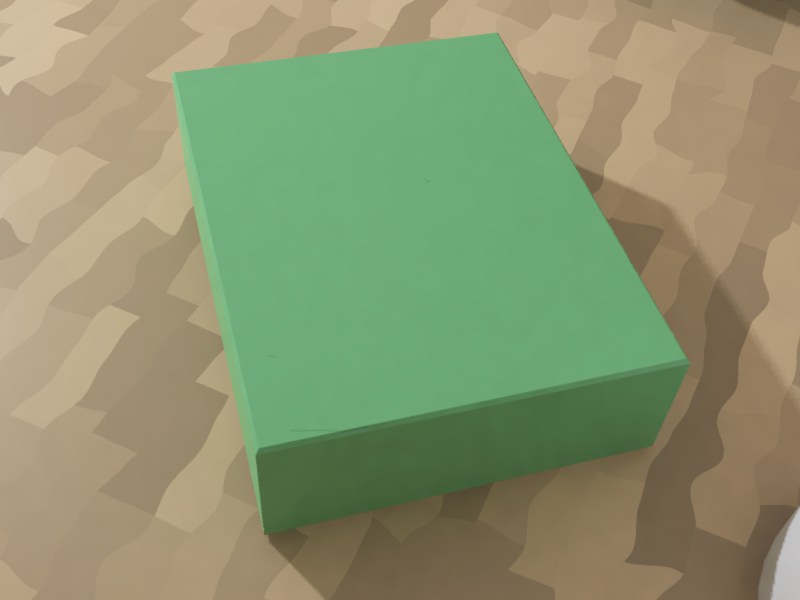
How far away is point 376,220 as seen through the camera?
8.29 inches

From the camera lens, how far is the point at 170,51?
0.297m

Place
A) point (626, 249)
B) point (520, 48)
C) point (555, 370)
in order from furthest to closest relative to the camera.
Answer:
point (520, 48) > point (626, 249) > point (555, 370)

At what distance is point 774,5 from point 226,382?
0.230 meters

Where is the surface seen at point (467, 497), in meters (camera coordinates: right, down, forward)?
(0.014, 0.041, 0.204)

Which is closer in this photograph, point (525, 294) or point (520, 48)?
point (525, 294)

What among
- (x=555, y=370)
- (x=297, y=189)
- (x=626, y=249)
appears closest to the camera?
(x=555, y=370)

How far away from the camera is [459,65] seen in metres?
0.248

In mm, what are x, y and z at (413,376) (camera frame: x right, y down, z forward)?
(3, 14, 185)

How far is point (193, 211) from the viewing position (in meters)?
0.254

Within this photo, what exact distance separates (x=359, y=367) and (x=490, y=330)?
27 mm

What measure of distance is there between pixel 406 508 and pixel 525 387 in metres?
0.038

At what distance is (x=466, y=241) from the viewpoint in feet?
0.682

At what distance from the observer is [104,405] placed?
0.702 feet

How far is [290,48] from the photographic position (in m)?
0.301

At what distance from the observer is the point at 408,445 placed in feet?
0.606

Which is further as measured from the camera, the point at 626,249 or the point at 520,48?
the point at 520,48

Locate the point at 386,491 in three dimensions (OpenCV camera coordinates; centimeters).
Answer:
(-0.3, 3.8, 19.6)

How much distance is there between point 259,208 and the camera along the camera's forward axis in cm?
21.1

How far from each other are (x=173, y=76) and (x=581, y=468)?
0.133 m

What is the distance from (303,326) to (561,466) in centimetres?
6.3
